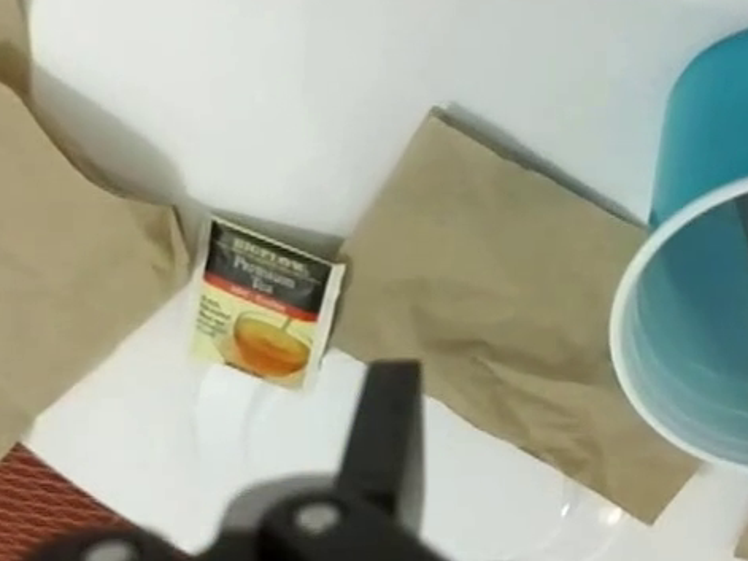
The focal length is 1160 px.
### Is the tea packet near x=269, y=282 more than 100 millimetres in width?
no

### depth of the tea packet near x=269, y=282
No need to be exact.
around 425 millimetres

